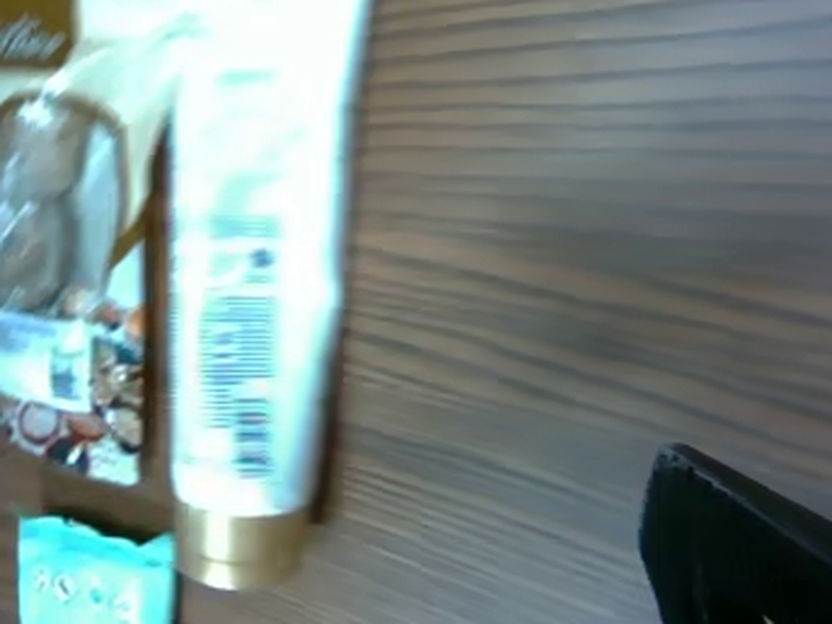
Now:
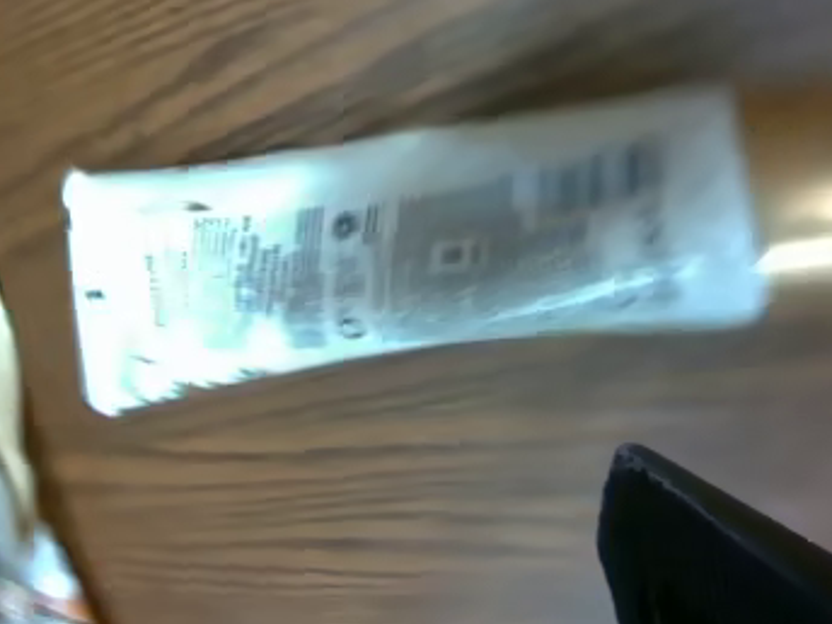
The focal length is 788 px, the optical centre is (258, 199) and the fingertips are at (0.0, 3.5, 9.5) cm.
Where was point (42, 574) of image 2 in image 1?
[119, 284]
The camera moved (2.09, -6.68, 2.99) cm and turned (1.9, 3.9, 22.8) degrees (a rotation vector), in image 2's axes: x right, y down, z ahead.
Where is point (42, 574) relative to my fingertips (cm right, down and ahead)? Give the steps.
Same point in image 1: (119, 284)
Lens distortion: small
Without the rotation = (119, 284) rotated by (-1.9, -3.9, -22.8) degrees = (114, 370)
Parallax in y = 370 - 574 = -204 px
Pixels from centre = 370 - 199 = 171 px
Depth = (focal length · move down - pixels from centre · move ahead) / parallax = (788 · (-6.68) - 171 · 2.99) / (-204) = (-5263.84 - 511.29) / (-204) = -5775.13 / (-204) = 28.3 cm
Right of the camera = (x - centre x) · depth / focal length = (42 - 258) · 28.3 / 788 = -7.8 cm
Down from the camera = (y - centre y) · depth / focal length = (574 - 199) · 28.3 / 788 = 13.5 cm
Offset = (right, down, depth) - fingertips = (-7.8, 13.5, 28.3) - (0.0, 3.5, 9.5) = (-7.8, 10.0, 18.8) cm
If I closed now, would that point be between the fingertips? no
